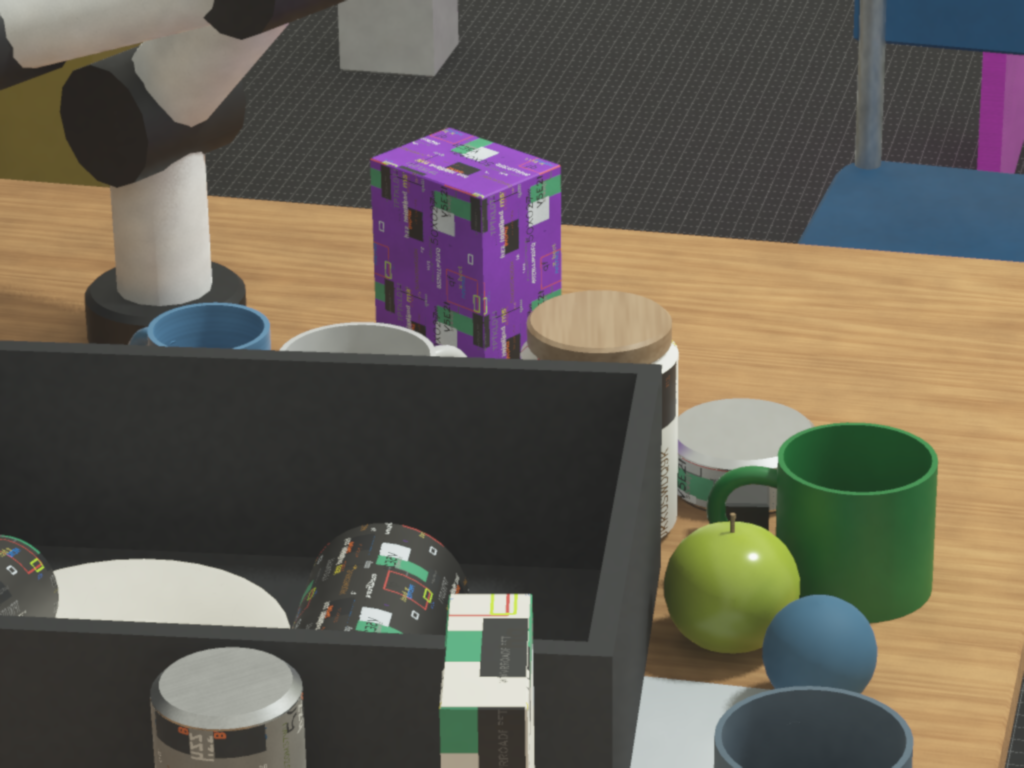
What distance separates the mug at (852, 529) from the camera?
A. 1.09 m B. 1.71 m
B
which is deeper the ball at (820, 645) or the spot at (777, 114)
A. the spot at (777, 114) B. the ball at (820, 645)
A
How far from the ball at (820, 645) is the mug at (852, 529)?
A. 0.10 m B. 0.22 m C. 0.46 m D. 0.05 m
A
